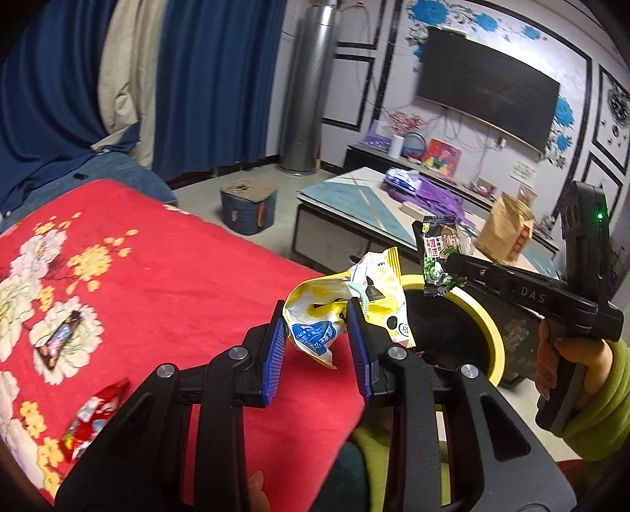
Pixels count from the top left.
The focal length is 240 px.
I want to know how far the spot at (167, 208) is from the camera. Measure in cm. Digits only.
36.2

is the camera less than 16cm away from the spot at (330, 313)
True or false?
True.

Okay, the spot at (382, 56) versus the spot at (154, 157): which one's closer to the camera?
spot at (154, 157)

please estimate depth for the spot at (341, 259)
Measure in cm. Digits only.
90.1

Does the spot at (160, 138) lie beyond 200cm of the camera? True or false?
False.

